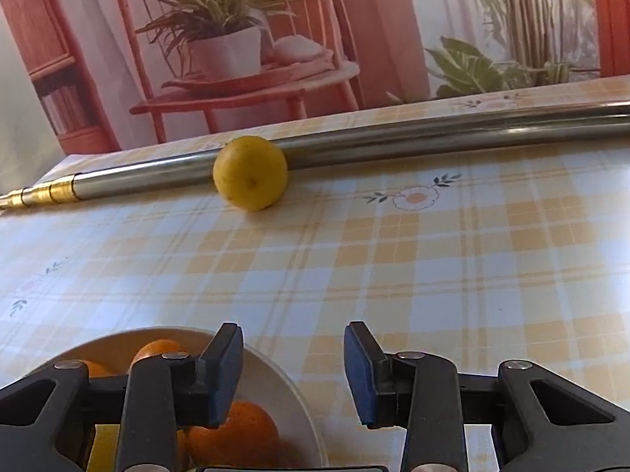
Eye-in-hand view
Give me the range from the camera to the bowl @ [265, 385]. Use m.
0.197
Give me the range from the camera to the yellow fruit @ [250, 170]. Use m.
0.343
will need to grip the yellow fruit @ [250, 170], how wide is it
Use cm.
5.4
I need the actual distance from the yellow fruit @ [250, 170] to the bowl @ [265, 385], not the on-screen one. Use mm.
180
